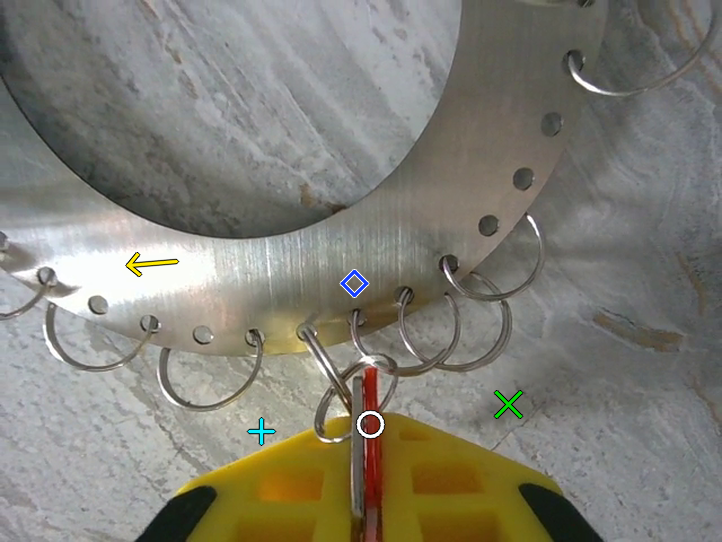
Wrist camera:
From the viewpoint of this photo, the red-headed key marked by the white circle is 70 mm away.
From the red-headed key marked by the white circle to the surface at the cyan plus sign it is 54 mm.
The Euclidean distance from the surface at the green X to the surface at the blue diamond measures 51 mm.
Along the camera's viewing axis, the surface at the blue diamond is 100 mm out.
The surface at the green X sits 112 mm from the camera.
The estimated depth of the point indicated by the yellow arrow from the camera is 98 mm.
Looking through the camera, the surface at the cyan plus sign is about 114 mm away.
